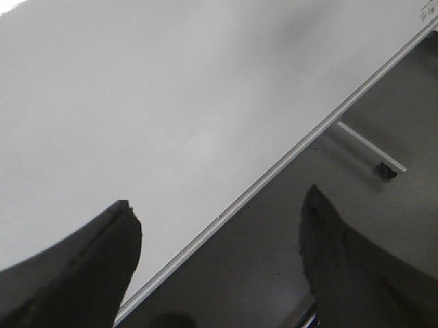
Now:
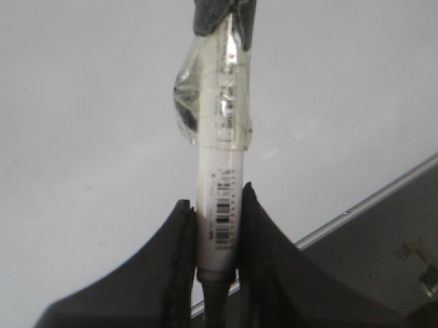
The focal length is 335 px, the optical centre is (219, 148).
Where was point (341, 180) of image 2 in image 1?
[209, 187]
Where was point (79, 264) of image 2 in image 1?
out of view
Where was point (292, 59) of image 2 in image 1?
[134, 80]
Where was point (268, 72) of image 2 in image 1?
[112, 94]
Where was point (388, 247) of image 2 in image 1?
[291, 245]
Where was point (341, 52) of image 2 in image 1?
[180, 71]
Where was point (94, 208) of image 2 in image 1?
out of view
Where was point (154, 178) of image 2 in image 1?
[1, 214]
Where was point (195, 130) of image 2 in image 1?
moved
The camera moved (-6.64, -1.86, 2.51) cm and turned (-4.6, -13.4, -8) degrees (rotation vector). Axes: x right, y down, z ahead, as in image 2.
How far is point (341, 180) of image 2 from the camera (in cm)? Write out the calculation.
Same point in image 1: (209, 187)
Lens distortion: small
With the camera's turn undone = (209, 187) rotated by (4.6, 13.4, 8) degrees = (284, 164)
Disparity in x = 284 - 341 = -57 px
Pixels from centre = 284 - 219 = 65 px
Depth = (focal length × move right - pixels from centre × move ahead) / disparity = (335 × (-6.64) - 65 × 2.51) / (-57) = (-2224.4 - 163.15) / (-57) = -2387.55 / (-57) = 41.9 cm
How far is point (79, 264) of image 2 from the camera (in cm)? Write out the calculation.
Same point in image 1: out of view, so can't triangulate
Estimated depth ≈ 36.1 cm
